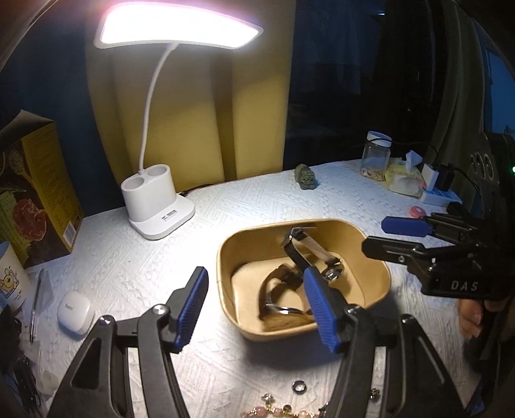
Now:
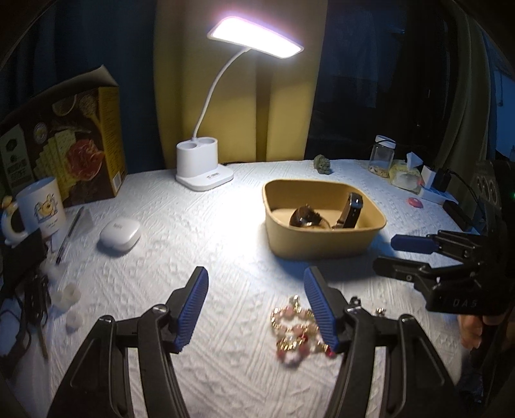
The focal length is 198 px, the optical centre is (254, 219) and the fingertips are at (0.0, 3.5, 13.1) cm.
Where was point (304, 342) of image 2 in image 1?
out of view
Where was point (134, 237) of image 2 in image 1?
[88, 318]
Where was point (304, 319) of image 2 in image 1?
[280, 416]
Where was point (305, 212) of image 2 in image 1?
[281, 273]
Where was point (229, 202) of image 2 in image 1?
[187, 256]
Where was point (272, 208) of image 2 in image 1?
[237, 269]
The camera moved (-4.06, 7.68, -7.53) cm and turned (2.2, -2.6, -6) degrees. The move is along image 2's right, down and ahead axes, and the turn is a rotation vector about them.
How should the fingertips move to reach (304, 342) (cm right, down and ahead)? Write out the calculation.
In image 1: out of view, so can't triangulate
Estimated depth ≈ 14.6 cm
Right of the camera ≈ 4.4 cm
Down from the camera ≈ 10.9 cm
Offset = (right, down, depth) - fingertips = (4.4, 10.9, 14.6) - (0.0, 3.5, 13.1) = (4.4, 7.4, 1.5) cm
Between the fingers? no
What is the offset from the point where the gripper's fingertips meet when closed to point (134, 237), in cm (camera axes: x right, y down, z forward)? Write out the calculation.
In image 1: (88, 318)
Lens distortion: too large to triangulate
Estimated depth ≈ 22.3 cm
Right of the camera ≈ -15.6 cm
Down from the camera ≈ 2.4 cm
Offset = (right, down, depth) - fingertips = (-15.6, 2.4, 22.3) - (0.0, 3.5, 13.1) = (-15.6, -1.1, 9.2) cm
Between the fingers? no
